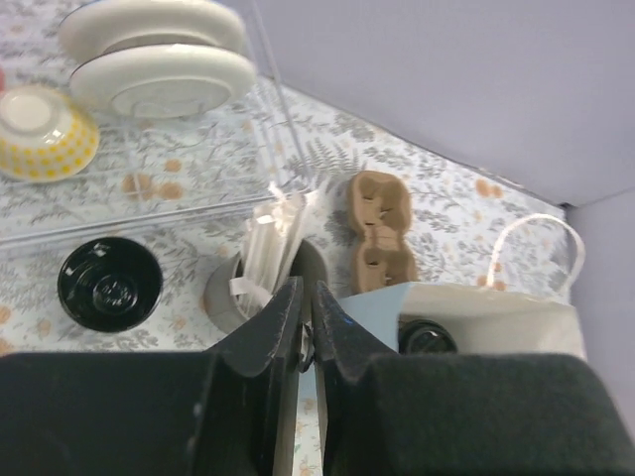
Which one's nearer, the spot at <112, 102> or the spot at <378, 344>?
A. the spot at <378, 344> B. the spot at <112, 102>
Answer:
A
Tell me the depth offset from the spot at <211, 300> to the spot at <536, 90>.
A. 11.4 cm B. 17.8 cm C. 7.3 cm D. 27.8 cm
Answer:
A
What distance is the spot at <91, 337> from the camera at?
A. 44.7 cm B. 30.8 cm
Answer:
A
